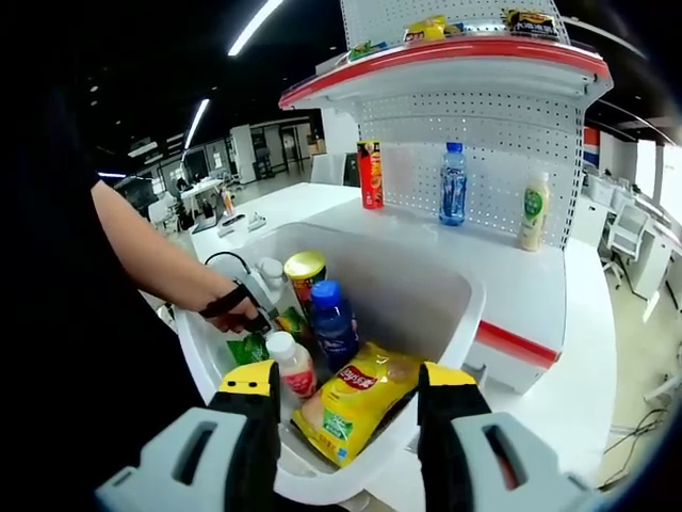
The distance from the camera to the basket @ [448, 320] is 0.277 m.
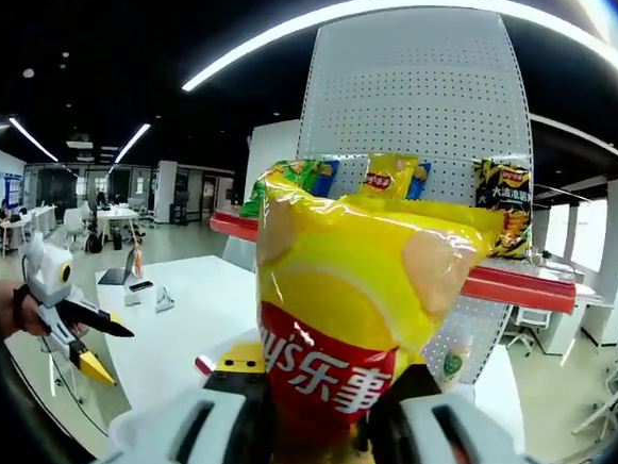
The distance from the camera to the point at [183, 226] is 6.319 m.
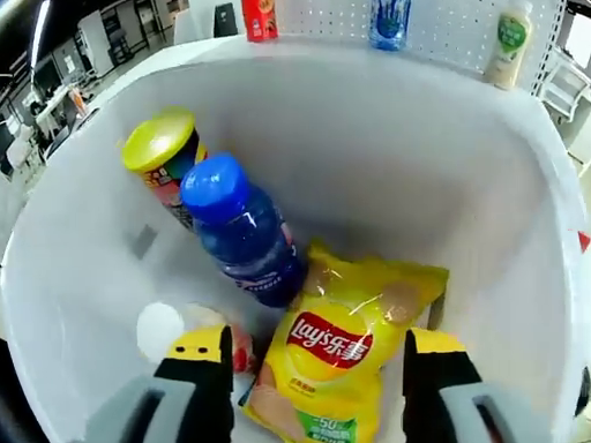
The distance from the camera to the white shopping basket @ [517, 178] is 0.099 m.
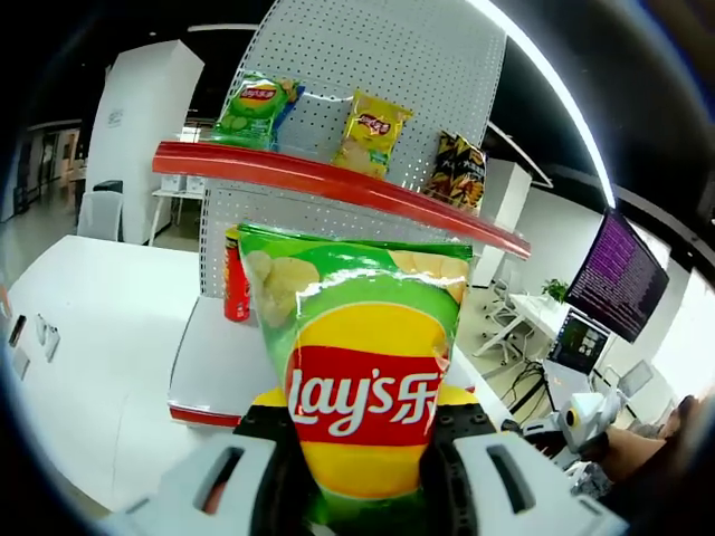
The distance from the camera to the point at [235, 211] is 0.486 m.
